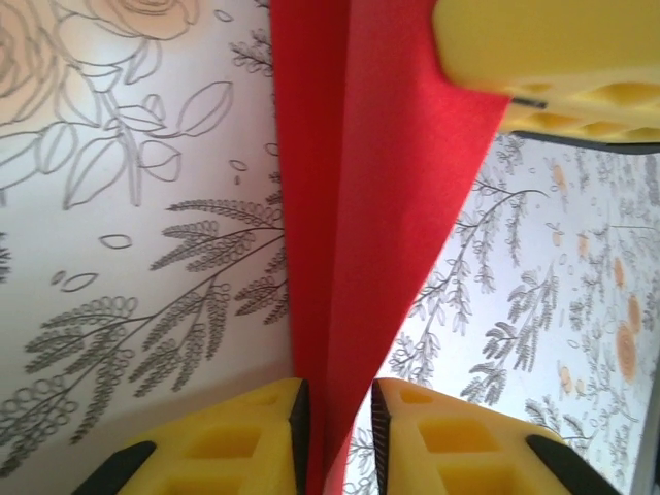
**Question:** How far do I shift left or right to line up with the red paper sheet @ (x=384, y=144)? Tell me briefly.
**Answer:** Best guess: 0.007 m right.

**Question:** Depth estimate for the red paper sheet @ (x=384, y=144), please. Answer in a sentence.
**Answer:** It's about 0.072 m away.

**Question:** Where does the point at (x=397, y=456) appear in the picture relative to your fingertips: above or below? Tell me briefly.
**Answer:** In the picture, the point at (x=397, y=456) is below the fingertips.

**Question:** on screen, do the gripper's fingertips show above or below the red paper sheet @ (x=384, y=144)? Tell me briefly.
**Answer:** In the shot, the gripper's fingertips are below the red paper sheet @ (x=384, y=144).

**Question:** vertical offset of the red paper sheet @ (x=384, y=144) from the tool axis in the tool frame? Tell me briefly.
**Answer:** A correction of 0.057 m up.

